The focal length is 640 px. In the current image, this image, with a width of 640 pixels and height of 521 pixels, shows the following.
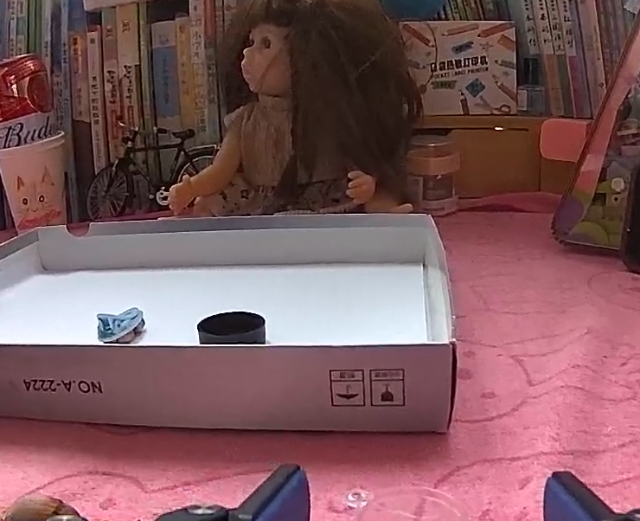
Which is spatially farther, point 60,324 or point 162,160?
point 162,160

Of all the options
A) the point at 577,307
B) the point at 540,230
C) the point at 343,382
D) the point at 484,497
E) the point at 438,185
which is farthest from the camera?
the point at 438,185

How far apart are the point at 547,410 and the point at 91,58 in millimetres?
607

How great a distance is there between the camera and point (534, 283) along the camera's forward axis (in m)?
0.391

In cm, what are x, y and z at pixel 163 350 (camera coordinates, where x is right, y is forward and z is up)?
(-5.7, 22.8, -3.1)

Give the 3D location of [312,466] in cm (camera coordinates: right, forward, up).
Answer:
(-0.4, 21.3, -6.9)

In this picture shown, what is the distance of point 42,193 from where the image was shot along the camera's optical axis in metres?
0.603

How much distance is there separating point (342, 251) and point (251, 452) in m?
0.234

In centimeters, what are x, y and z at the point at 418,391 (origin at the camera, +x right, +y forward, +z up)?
(3.4, 22.2, -4.6)

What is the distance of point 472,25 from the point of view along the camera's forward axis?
60.1 centimetres

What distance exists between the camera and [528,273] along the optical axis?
408mm

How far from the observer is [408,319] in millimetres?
334

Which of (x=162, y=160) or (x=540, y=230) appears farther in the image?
(x=162, y=160)

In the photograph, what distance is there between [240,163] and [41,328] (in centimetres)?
28.1

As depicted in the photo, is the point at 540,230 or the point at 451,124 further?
the point at 451,124

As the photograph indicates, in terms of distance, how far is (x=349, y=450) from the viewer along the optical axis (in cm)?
22.0

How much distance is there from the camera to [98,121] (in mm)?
669

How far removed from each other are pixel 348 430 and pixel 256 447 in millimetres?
34

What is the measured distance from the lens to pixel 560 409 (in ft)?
0.771

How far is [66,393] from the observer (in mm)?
239

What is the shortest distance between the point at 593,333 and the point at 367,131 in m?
0.280

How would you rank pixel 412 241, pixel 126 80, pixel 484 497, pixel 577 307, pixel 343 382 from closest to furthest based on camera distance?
1. pixel 484 497
2. pixel 343 382
3. pixel 577 307
4. pixel 412 241
5. pixel 126 80

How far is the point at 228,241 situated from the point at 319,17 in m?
0.201
